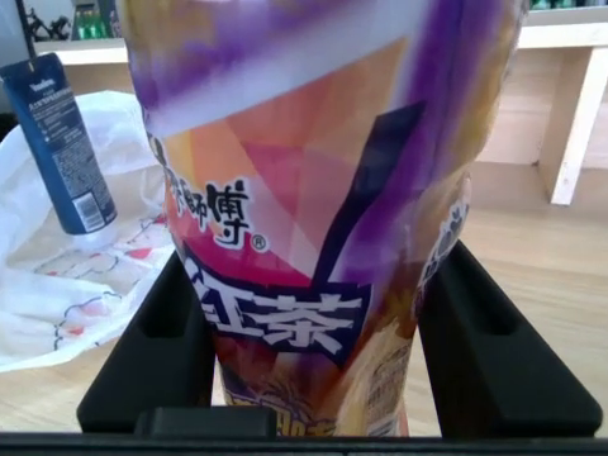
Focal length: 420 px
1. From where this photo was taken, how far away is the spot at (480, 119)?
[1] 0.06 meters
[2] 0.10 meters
1
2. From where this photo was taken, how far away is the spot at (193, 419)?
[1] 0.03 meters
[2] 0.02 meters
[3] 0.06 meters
3
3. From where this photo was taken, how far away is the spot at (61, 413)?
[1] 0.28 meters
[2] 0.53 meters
1
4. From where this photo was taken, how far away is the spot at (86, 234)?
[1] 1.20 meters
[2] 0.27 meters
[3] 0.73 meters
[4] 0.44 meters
4
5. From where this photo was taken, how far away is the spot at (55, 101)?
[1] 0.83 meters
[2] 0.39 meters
2
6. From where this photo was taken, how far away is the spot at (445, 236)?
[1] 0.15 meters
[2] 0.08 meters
2
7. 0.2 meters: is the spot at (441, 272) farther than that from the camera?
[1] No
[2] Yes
1
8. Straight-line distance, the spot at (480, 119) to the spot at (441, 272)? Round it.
0.04 meters
